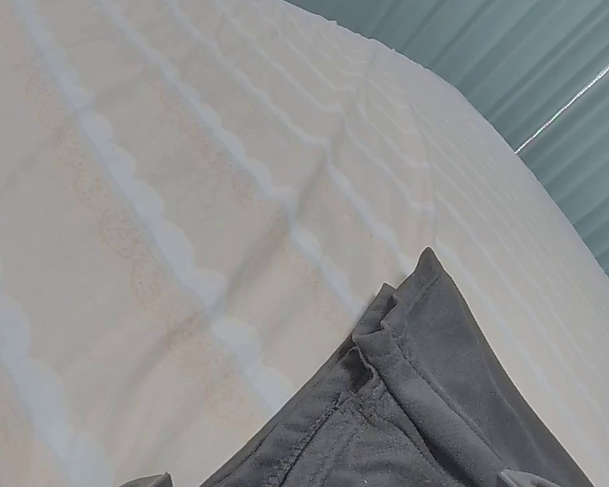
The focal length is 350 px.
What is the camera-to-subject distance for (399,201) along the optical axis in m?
0.304

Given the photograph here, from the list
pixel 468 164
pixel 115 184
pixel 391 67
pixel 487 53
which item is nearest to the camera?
pixel 115 184

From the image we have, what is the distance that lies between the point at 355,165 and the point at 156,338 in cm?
22.7

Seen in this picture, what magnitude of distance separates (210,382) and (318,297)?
77 millimetres

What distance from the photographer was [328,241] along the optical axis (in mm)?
218

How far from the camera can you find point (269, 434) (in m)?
0.120

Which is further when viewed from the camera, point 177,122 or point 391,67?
point 391,67

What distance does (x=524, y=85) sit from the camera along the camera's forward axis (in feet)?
4.339

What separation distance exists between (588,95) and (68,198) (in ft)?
5.672

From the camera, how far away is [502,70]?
53.90 inches

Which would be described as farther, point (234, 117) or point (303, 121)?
point (303, 121)

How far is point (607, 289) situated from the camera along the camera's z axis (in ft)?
2.584

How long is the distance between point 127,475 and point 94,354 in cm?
4.3

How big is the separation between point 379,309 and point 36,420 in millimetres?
168

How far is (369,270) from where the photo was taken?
22.3cm

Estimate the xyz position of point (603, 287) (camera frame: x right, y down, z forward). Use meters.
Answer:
(0.804, 0.085, 0.751)

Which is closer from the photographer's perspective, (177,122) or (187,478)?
(187,478)

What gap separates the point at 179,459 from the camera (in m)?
0.101

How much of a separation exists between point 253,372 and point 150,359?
41 mm

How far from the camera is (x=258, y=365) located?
0.458 ft

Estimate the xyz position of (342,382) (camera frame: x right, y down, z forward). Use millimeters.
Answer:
(17, 63, 150)

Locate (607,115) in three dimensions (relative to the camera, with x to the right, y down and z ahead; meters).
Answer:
(1.210, -0.584, 1.121)

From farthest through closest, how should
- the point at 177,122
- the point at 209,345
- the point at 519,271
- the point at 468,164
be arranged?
the point at 468,164
the point at 519,271
the point at 177,122
the point at 209,345
